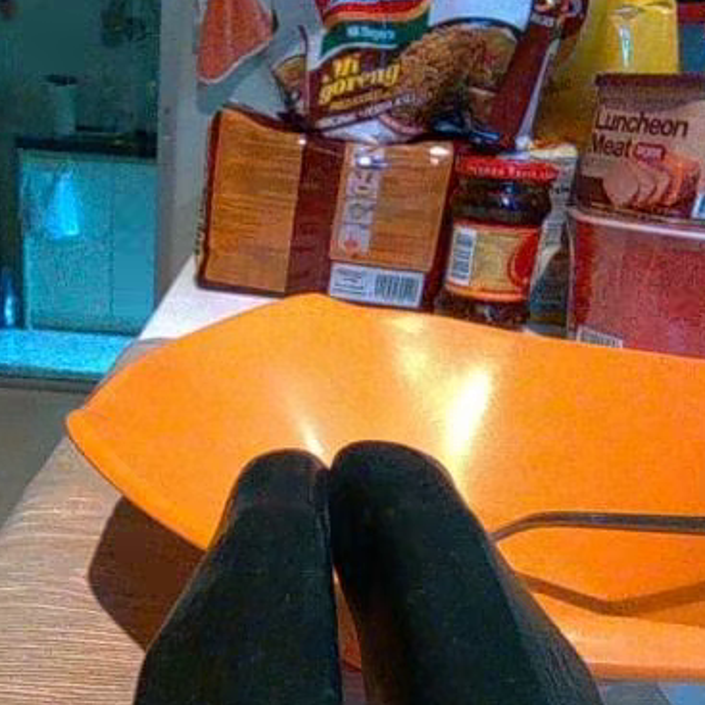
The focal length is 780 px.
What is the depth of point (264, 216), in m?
0.54
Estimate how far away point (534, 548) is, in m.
0.24
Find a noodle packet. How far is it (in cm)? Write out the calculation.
Location: (398, 45)
Endpoints: (271, 48), (554, 48)
Apparent span = 554 - 271 = 283 px
Physical span ~ 18.5 cm
Depth = focal length * physical span / apparent span = 780 * 18.5 / 283 = 51.0 cm
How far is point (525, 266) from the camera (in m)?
0.49
